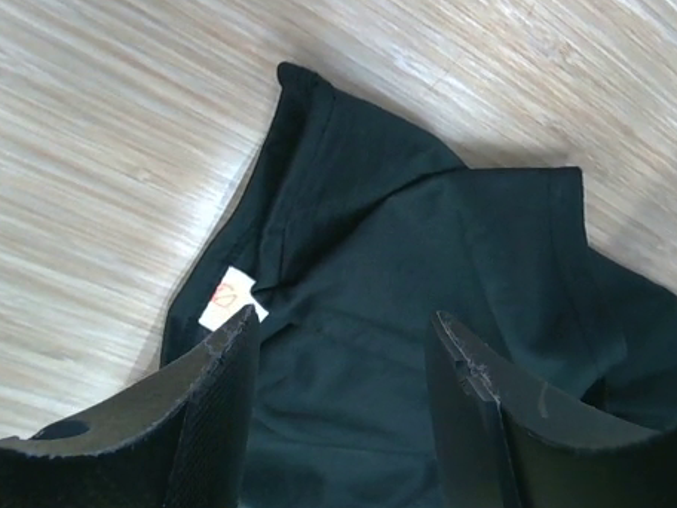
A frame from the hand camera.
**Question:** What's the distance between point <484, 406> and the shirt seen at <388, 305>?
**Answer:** 0.171 m

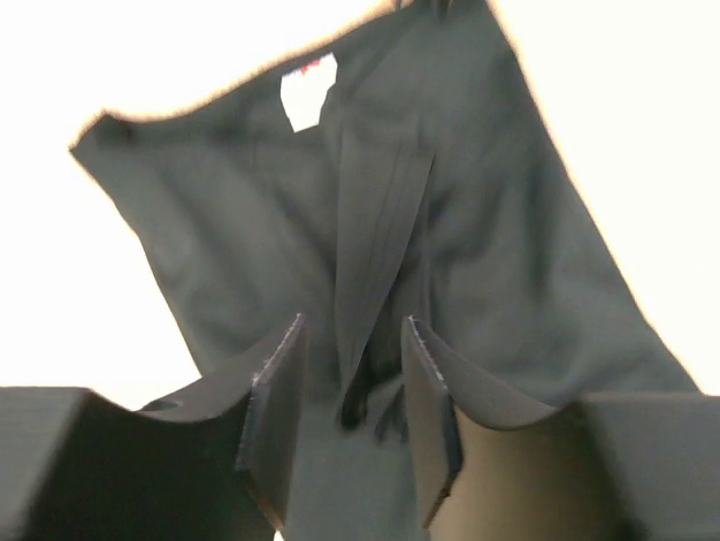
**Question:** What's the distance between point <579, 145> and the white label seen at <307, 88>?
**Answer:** 0.145 m

